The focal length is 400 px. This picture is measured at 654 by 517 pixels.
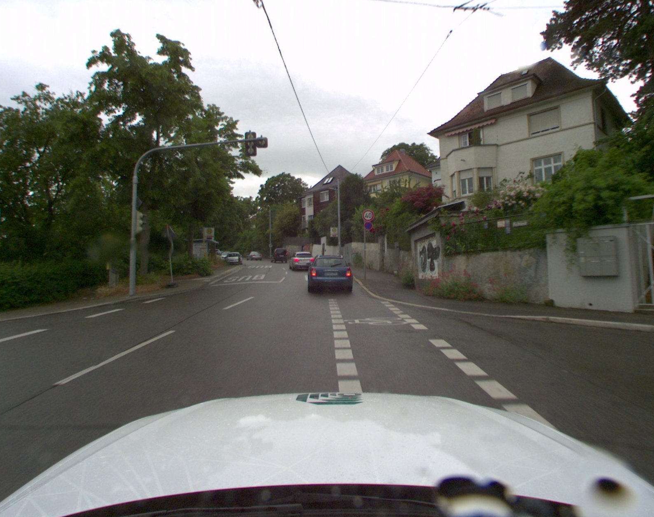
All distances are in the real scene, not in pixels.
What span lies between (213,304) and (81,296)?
10298 mm

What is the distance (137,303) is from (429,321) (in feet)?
32.5

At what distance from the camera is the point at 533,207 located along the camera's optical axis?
1063cm

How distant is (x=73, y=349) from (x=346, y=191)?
35.2m

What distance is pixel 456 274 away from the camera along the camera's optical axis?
1258cm

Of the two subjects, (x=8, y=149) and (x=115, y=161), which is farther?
(x=115, y=161)

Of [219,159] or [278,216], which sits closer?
[219,159]

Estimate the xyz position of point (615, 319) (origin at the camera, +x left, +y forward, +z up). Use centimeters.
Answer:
(-551, 773, -114)

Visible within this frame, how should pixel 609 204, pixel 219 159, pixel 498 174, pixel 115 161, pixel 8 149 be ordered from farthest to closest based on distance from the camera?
pixel 498 174 → pixel 219 159 → pixel 115 161 → pixel 8 149 → pixel 609 204

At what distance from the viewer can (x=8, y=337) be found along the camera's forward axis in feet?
27.0

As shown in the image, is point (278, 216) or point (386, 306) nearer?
point (386, 306)

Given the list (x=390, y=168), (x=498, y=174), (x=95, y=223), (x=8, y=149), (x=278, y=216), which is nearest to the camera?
(x=8, y=149)

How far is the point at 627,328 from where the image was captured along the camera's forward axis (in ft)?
23.9

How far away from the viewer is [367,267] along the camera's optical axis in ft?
98.5

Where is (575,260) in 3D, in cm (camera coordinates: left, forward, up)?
(-602, 971, -3)

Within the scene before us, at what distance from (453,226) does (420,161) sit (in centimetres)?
5781

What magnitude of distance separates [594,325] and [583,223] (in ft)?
9.62

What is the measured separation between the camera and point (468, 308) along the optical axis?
398 inches

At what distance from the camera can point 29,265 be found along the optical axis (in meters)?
18.1

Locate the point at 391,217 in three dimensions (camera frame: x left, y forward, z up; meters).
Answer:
(-3.86, 23.63, 2.42)

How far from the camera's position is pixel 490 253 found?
38.4 feet

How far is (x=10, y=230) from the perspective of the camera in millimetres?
17433

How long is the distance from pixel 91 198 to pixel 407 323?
17.1 meters
